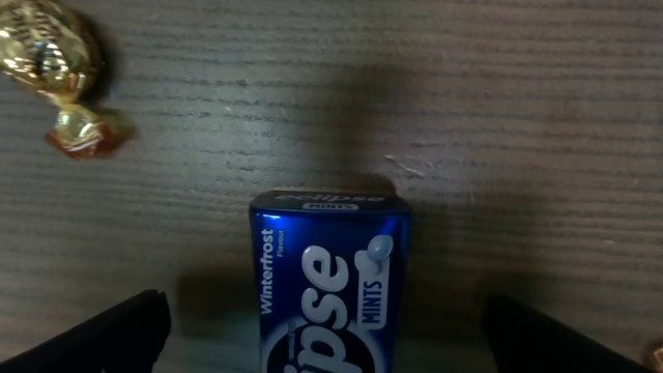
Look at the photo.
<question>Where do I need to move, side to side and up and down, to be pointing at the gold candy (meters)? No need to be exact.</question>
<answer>Left: 0.07 m / up: 0.06 m.</answer>
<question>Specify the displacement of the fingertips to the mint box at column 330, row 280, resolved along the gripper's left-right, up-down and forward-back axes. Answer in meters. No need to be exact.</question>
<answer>Right: 0.00 m / up: 0.02 m / back: 0.01 m.</answer>
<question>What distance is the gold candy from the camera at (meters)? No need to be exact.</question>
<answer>0.08 m.</answer>
